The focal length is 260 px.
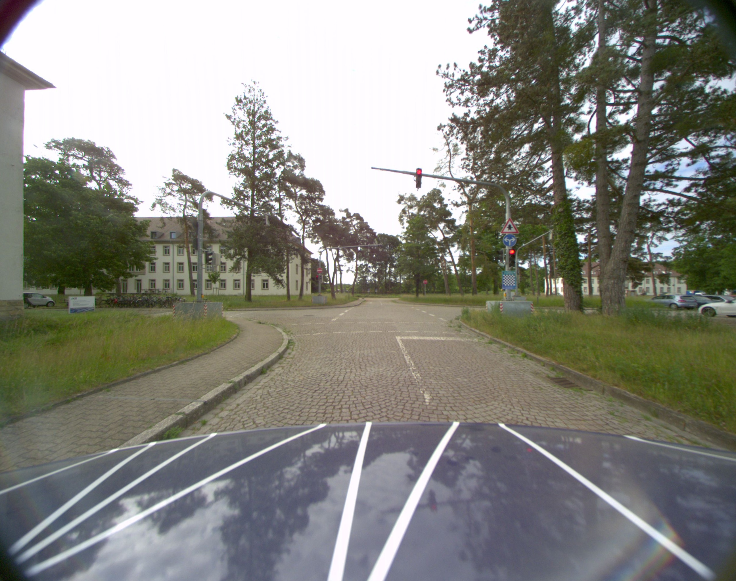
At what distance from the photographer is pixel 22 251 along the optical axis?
12577 mm

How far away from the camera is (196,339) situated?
6912mm

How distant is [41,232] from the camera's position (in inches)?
775

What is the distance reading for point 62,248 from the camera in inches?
827

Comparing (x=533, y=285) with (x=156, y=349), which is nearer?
(x=156, y=349)

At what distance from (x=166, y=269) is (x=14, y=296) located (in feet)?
162

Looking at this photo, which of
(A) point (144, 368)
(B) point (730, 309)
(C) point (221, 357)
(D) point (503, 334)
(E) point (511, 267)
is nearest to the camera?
(A) point (144, 368)

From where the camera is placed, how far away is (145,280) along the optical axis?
175 ft

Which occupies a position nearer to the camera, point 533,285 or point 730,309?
point 730,309

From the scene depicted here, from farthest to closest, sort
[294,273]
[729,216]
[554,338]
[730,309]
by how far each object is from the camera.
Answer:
[294,273] → [730,309] → [729,216] → [554,338]

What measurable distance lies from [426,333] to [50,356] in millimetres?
10215

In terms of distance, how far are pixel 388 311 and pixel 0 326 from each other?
20.4 m

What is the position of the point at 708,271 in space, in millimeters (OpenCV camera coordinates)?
(92162, -5948, 70196)

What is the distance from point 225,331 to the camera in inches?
376

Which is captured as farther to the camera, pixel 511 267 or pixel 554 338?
pixel 511 267

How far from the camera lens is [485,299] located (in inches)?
1208

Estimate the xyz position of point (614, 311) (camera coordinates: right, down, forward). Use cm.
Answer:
(1024, 78, 1082)

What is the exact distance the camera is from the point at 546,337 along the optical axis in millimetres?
7718

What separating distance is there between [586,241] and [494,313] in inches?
1445

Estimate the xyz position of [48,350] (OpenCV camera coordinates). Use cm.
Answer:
(-767, 136, 618)

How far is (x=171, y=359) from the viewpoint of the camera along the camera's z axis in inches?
230

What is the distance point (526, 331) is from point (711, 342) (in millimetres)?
3906

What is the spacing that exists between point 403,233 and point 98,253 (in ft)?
118
